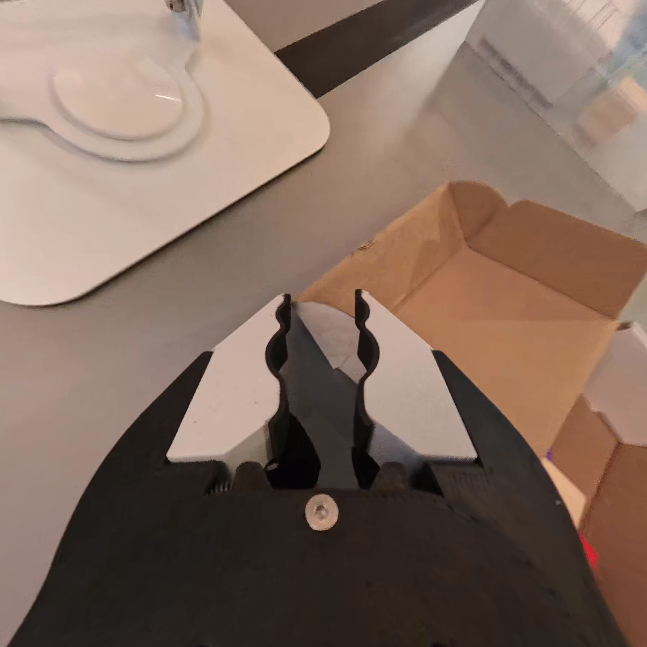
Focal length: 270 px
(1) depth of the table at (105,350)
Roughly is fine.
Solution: Roughly 0.13 m.
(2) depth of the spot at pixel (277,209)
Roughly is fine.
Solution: Roughly 0.18 m.
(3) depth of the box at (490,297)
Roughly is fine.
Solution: Roughly 0.18 m.
